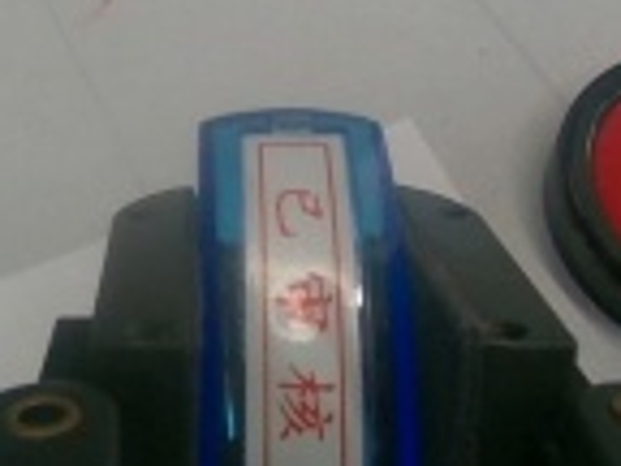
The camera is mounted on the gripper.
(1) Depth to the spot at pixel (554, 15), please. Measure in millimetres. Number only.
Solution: 226
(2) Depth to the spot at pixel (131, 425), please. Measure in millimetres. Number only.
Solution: 75
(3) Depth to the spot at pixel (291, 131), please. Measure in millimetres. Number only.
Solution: 95
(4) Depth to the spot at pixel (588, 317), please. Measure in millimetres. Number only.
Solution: 191
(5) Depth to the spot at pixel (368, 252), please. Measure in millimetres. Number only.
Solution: 90
